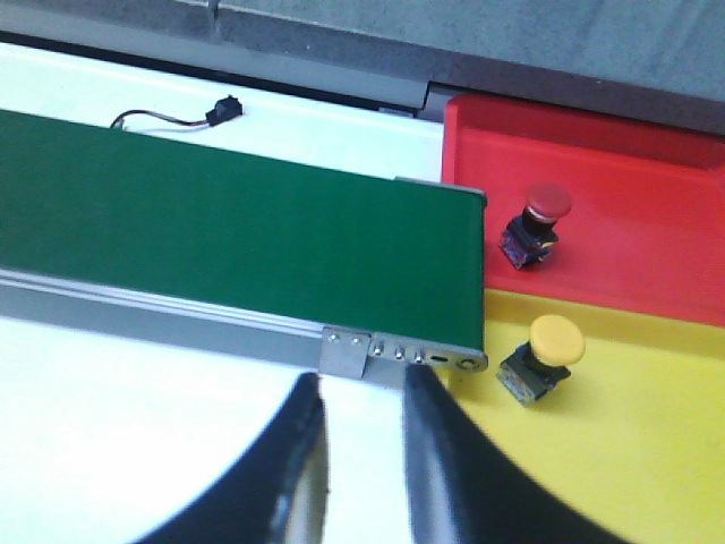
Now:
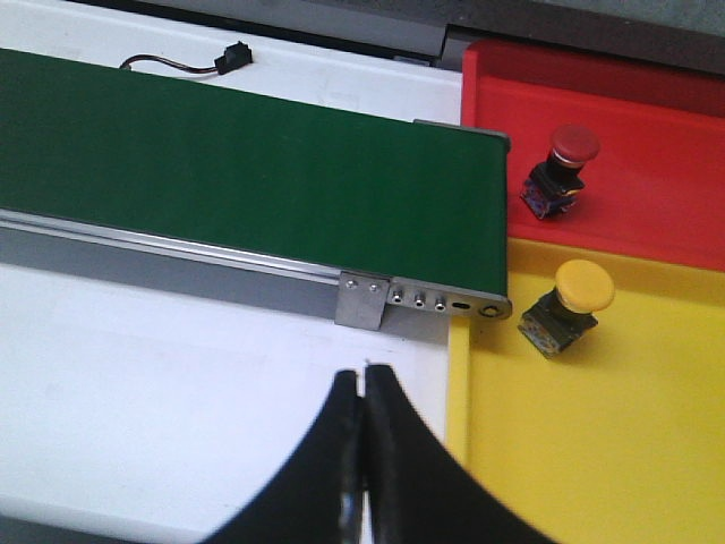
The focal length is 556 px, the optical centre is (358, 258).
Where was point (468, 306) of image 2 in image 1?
[446, 359]
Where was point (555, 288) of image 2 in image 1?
[529, 342]
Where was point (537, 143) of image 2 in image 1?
[516, 193]
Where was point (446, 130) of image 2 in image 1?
[426, 188]
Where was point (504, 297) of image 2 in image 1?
[480, 351]
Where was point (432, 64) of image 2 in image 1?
[415, 115]
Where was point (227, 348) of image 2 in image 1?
[213, 399]
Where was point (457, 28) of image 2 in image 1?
[438, 84]
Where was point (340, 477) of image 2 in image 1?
on the gripper
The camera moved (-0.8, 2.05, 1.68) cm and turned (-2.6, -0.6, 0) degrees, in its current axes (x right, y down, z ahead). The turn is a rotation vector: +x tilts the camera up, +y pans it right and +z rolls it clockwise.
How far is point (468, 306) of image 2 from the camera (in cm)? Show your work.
In image 1: (446, 359)
Lens distortion: small
With the camera's turn undone = (446, 359) rotated by (2.6, 0.6, 0) degrees = (451, 333)
Disparity in y = 333 - 306 = 27 px
Pixels from centre = 333 - 258 = 75 px
Depth = (focal length * move down - pixels from centre * move ahead) / disparity = (556 * 2.05 - 75 * 1.68) / 27 = (1139.8 - 126) / 27 = 1013.8 / 27 = 37.5 cm
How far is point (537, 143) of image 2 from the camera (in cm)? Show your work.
In image 1: (516, 193)
Lens distortion: small
With the camera's turn undone = (516, 193) rotated by (2.6, 0.6, 0) degrees = (523, 167)
Disparity in y = 167 - 143 = 24 px
Pixels from centre = 167 - 258 = -91 px
Depth = (focal length * move down - pixels from centre * move ahead) / disparity = (556 * 2.05 - (-91) * 1.68) / 24 = (1139.8 - (-152.88)) / 24 = 1292.68 / 24 = 53.9 cm
